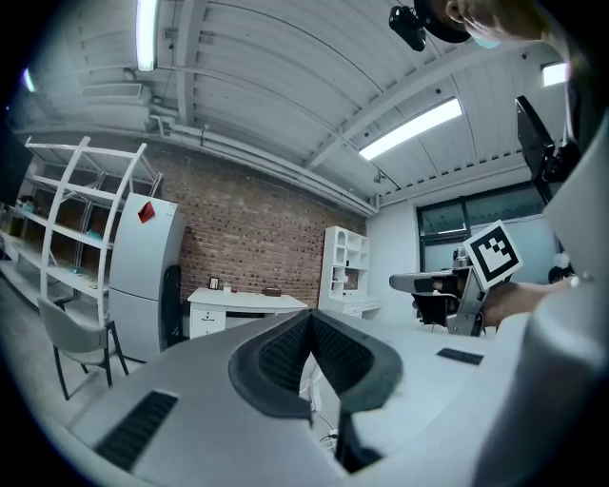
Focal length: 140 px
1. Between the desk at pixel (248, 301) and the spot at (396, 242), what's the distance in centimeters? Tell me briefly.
Straight line: 265 centimeters.
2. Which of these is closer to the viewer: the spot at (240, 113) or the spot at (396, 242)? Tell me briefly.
The spot at (240, 113) is closest.
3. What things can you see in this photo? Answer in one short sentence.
I can see a brick wall, white shelves, a fridge, a chair, a white desk, ceiling lights, a square black-and-white marker and part of a person.
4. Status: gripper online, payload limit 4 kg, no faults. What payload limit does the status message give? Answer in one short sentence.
The payload limit is 4 kg.
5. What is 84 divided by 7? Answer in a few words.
It is twelve.
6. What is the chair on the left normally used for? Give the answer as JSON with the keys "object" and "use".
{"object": "chair", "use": "sitting on"}
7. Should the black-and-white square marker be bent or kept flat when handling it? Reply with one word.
Flat
